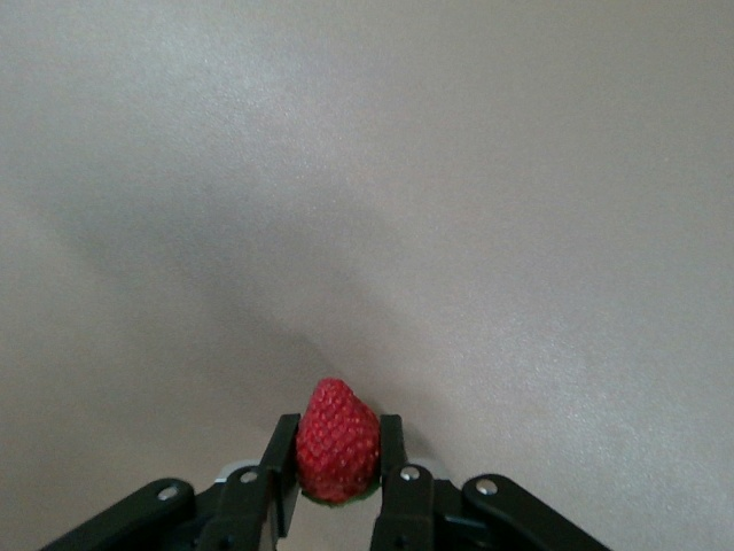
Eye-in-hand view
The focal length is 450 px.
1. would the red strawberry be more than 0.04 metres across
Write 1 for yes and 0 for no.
0
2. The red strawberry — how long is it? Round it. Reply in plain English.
Based on the photo, the length of the red strawberry is estimated at 0.04 metres.
